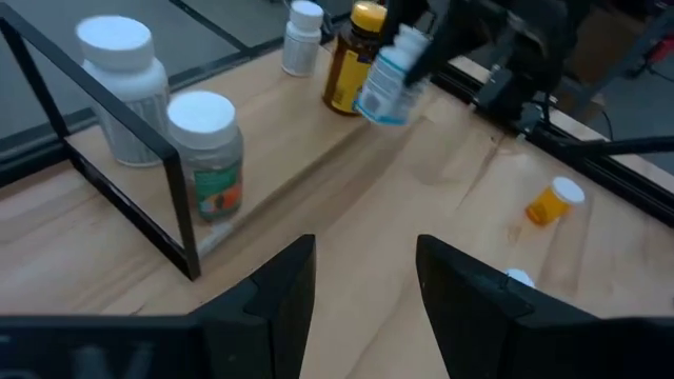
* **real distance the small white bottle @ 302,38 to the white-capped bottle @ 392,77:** 222mm
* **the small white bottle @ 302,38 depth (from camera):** 471mm
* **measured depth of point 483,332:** 69mm
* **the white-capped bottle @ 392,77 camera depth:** 306mm
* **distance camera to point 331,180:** 471mm
